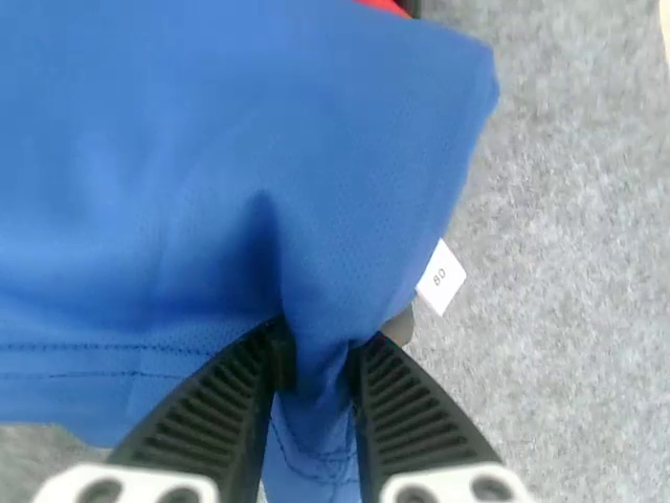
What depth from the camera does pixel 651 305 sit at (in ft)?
0.866

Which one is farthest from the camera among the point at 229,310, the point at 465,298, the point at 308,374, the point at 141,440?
the point at 465,298

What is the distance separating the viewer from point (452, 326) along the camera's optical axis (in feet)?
0.769

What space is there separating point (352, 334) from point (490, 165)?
143 millimetres

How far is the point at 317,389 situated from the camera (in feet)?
0.413

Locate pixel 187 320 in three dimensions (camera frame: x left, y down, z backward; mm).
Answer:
(49, 21, -146)

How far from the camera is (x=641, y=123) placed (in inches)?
9.90

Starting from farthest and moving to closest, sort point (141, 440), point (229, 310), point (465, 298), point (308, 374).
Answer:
point (465, 298)
point (229, 310)
point (308, 374)
point (141, 440)

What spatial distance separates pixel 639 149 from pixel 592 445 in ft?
0.537

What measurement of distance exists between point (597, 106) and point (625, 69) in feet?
0.085

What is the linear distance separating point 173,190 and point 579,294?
0.695 feet

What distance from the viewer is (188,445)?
0.084 meters

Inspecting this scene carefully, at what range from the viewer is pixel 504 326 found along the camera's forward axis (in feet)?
0.793

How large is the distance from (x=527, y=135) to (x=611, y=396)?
0.152 m

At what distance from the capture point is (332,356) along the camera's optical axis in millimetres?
125

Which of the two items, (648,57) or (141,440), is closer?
(141,440)

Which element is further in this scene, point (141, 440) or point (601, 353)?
point (601, 353)

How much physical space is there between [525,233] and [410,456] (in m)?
0.181

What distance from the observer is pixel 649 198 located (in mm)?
257

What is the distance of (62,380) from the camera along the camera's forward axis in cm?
14.1

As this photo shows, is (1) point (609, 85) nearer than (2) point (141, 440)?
No

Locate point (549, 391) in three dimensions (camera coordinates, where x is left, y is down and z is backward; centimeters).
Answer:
(-10.8, 7.4, -25.2)

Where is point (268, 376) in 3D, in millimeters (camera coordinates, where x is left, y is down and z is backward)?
(19, 30, -115)
